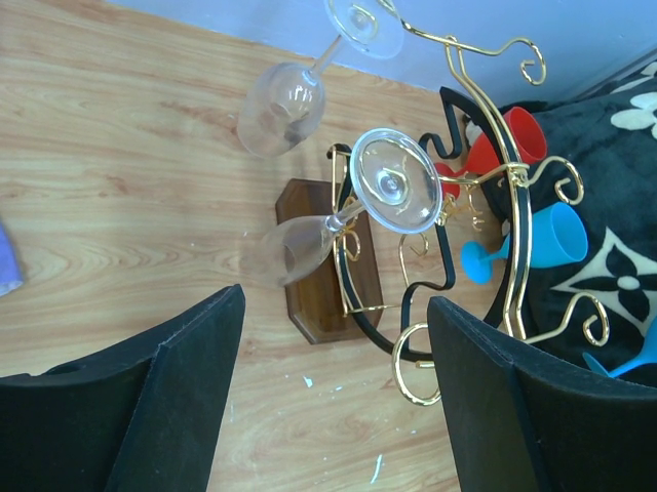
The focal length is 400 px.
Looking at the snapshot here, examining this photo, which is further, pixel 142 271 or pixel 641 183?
pixel 641 183

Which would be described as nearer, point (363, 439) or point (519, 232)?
point (519, 232)

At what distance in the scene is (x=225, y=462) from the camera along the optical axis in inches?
15.68

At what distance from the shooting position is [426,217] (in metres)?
0.249

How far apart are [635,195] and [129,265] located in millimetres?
654

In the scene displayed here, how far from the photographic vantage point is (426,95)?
74.8cm

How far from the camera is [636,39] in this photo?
0.700 metres

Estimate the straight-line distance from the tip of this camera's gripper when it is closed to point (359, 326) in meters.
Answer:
0.329

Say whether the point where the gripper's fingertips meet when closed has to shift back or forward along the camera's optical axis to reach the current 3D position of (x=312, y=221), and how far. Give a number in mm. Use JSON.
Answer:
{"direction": "forward", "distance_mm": 182}

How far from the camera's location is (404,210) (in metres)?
0.246

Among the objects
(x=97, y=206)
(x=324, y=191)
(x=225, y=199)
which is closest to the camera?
(x=97, y=206)

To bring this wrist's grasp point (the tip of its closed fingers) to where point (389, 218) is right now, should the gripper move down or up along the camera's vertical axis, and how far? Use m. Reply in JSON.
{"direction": "up", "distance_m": 0.037}

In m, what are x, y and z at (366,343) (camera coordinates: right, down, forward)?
(0.042, 0.123, 0.524)

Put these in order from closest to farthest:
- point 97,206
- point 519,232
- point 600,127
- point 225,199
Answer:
point 519,232 < point 97,206 < point 225,199 < point 600,127

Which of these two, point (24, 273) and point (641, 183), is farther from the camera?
point (641, 183)

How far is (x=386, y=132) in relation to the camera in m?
0.252

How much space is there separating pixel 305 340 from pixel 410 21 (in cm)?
48.0

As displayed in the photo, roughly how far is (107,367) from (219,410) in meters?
0.056

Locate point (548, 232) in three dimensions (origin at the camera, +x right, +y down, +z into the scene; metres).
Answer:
(0.286, -0.023, 0.531)

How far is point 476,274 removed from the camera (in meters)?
0.670

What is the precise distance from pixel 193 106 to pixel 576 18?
0.606 metres

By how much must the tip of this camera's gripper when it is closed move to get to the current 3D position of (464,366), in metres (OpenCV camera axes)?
(0.035, 0.012, -0.044)

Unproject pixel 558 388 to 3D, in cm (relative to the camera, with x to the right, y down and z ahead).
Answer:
(3.6, 2.2, 6.3)

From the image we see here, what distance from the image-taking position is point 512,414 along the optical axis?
0.076m

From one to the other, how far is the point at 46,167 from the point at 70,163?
0.069 feet

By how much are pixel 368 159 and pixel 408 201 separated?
0.119 feet

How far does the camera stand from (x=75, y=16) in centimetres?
45.3
